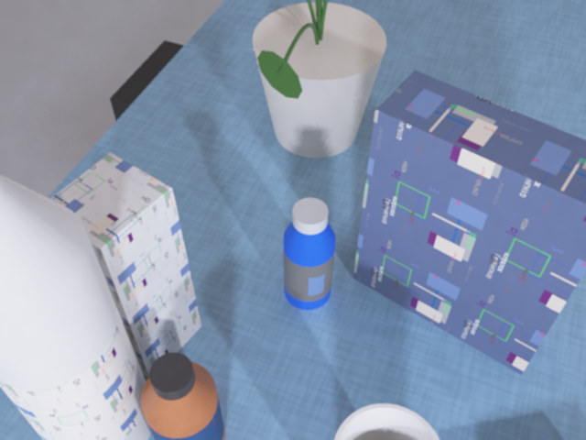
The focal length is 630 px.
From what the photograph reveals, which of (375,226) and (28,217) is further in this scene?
(375,226)

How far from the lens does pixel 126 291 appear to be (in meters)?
0.458

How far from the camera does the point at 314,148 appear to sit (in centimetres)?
72.1

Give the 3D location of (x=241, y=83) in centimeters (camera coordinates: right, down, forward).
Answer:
(-6.8, -17.9, 82.7)

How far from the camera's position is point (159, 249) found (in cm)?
46.9

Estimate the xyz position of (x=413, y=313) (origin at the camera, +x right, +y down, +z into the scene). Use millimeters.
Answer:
(115, 89, 601)

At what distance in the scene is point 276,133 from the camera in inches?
29.52

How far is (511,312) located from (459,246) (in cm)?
7.2

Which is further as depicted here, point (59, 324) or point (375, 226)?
point (375, 226)

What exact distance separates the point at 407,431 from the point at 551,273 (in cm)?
15.5

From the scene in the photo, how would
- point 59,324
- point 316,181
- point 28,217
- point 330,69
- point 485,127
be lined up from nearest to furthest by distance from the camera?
point 28,217 < point 59,324 < point 485,127 < point 330,69 < point 316,181

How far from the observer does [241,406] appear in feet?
1.777

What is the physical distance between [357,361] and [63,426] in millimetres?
256

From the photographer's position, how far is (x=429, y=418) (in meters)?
0.535

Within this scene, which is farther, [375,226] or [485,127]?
[375,226]

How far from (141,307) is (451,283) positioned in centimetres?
25.8

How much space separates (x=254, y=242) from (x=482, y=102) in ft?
0.935

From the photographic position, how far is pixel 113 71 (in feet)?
7.790

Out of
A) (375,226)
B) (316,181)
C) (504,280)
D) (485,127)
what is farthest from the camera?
(316,181)

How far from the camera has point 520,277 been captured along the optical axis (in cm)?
48.1

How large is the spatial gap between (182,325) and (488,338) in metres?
0.271

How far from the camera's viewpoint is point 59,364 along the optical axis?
1.228 ft

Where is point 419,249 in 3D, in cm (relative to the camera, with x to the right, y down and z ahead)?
(10.8, 2.5, 53.4)
